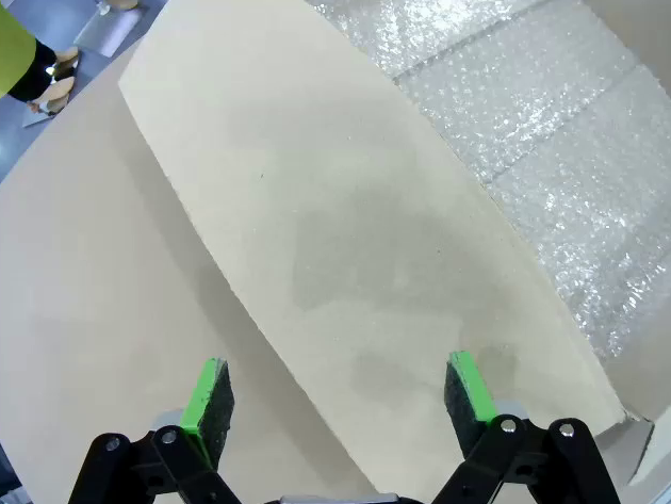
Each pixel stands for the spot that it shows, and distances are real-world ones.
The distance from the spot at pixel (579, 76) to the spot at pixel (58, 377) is 490 millimetres.
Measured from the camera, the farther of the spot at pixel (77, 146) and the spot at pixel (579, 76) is the spot at pixel (77, 146).
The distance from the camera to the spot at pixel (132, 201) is 268 millimetres.
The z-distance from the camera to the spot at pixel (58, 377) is 257 millimetres.
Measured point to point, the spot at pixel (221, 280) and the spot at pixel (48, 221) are 189 millimetres apart.
